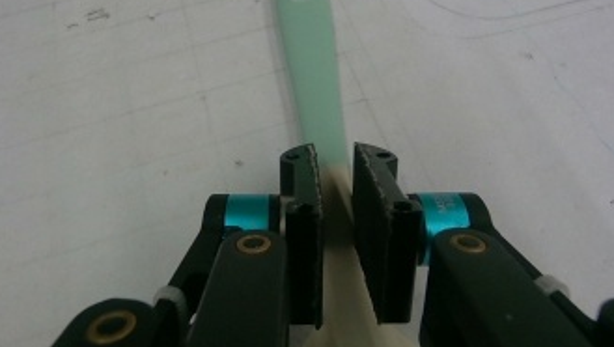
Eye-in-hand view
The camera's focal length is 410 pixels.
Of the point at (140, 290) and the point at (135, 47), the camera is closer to the point at (140, 290).
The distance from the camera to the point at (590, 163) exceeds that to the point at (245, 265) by 2 in.
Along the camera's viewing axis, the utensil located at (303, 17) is 5 in out.
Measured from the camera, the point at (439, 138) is 5 in away.
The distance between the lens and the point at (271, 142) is 5 in.
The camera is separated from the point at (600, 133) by 5 in.
